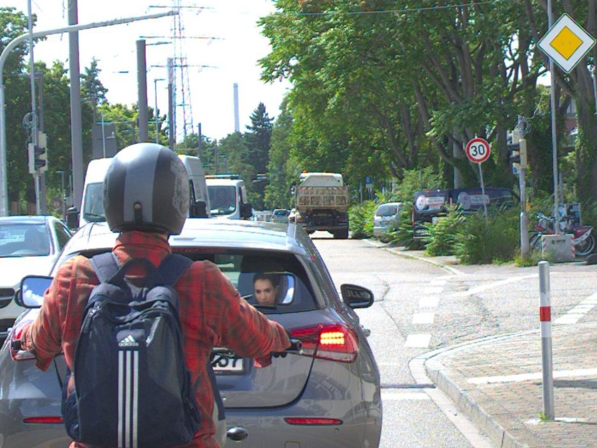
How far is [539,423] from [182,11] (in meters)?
32.9

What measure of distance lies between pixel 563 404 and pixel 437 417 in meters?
1.03

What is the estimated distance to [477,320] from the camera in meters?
25.5

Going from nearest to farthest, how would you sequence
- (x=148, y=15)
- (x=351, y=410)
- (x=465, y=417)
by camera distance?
(x=351, y=410)
(x=465, y=417)
(x=148, y=15)

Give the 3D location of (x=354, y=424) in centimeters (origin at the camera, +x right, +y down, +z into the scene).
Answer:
(24, 87, 909)

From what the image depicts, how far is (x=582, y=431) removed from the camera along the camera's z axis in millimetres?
12885

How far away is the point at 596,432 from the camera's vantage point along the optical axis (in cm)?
1285

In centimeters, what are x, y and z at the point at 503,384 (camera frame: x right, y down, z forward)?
(162, 126, 1646)

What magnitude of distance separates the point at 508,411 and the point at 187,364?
932cm

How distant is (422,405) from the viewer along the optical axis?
16157 mm

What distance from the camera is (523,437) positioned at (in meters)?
12.8

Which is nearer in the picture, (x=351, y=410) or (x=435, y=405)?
(x=351, y=410)

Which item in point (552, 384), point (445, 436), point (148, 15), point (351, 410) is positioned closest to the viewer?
point (351, 410)

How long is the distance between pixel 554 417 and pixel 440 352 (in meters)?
8.04

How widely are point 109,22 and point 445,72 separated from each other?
109 ft

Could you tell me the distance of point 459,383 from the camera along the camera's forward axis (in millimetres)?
17512

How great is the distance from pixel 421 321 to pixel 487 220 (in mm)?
35445

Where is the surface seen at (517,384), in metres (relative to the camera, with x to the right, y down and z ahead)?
(1.72, 1.25, 16.40)

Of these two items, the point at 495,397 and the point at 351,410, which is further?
the point at 495,397

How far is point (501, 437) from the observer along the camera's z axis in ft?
45.9

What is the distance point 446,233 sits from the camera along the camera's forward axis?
6104cm

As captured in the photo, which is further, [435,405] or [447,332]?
[447,332]

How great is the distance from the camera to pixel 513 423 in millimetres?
13475
